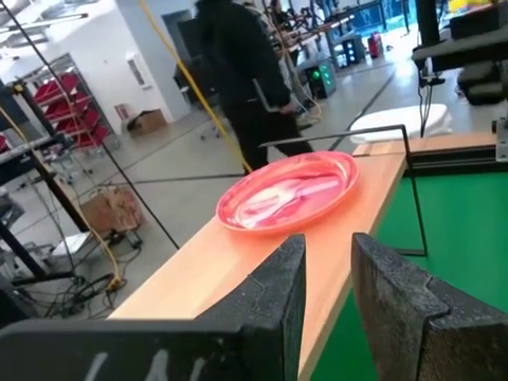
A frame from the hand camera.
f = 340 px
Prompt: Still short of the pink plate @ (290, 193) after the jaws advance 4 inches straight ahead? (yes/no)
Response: Yes

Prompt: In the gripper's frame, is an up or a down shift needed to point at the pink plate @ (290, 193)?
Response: Down

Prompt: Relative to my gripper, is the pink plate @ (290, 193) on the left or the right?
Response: Left

